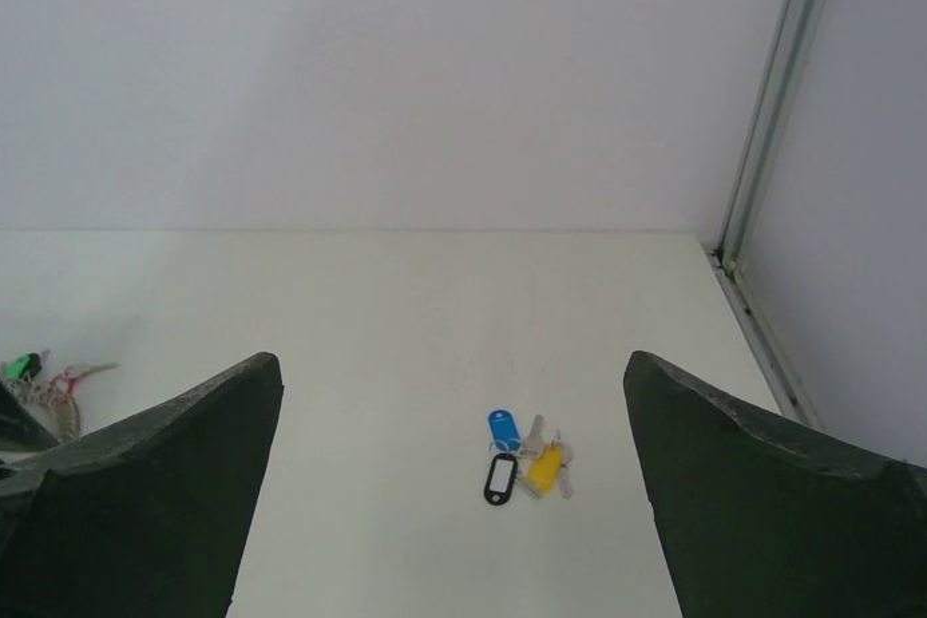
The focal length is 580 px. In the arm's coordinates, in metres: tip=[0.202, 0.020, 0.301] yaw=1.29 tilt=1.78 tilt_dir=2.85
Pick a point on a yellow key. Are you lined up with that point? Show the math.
Yellow key: at (546, 467)
Where the gripper would land if it went straight down: below the picture
Gap right in the picture ≈ 0.062 m
Gap up in the picture ≈ 0.177 m
Picture right, in the arm's axes = (cos(yaw), sin(yaw)) = (cos(1.29), sin(1.29)) = (0.277, 0.961)
Picture up, in the arm's axes = (-sin(yaw), cos(yaw)) = (-0.961, 0.277)
Move = gap right · picture right + gap up · picture up = 0.062 · (0.277, 0.961) + 0.177 · (-0.961, 0.277) = (-0.153, 0.109) m
Goal = tip + move = (0.202, 0.020) + (-0.153, 0.109) = (0.049, 0.129) m
Length of the move = √((-0.153)² + 0.109²) = 0.188 m
Lined up (within 0.02 m)? 0.188 ≥ 0.02, so no
